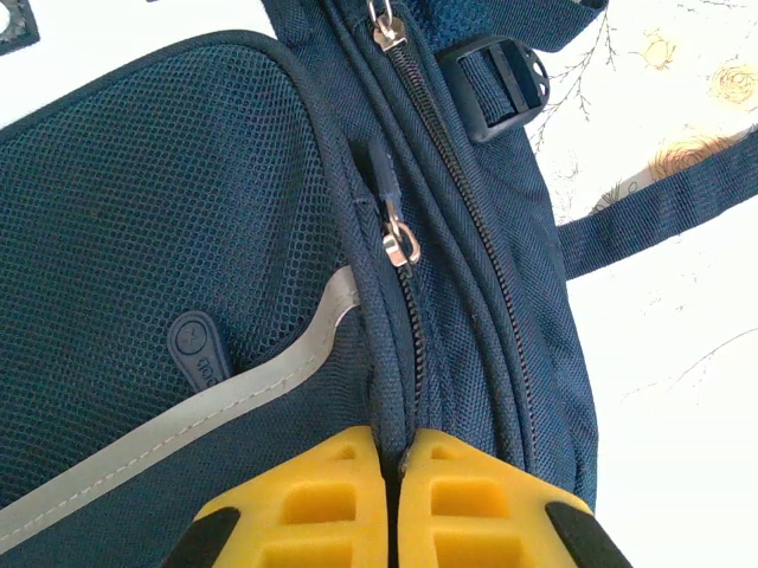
**If you nudge a selection box from the black buckle located at column 503, row 81 to the navy strap located at column 663, row 204 on this image using arrow keys, do you press right or left?**
right

**Swiping on a touchscreen showing this image from the black buckle located at column 503, row 81 straight over to the navy strap located at column 663, row 204, would the swipe go left or right?**
right

